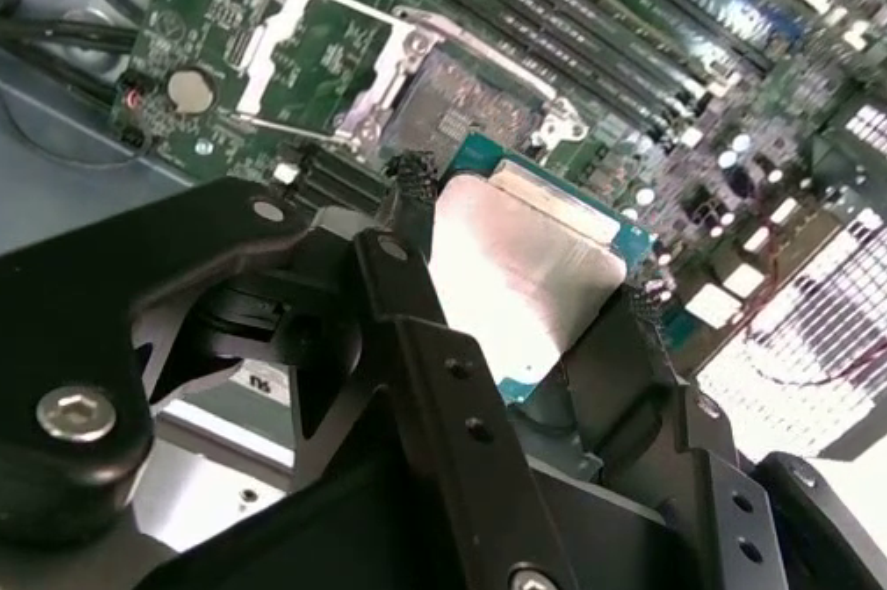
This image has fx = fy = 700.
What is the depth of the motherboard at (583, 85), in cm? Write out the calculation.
True span ≈ 33.2 cm
Endpoints: (122, 85), (850, 85)
Span in the image = 850 - 122 = 728 px
Distance = focal length · true span / span in the image = 700 · 33.2 / 728 = 31.9 cm
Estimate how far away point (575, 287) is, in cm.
14.7
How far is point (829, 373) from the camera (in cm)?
41.9
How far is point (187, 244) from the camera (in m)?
0.090
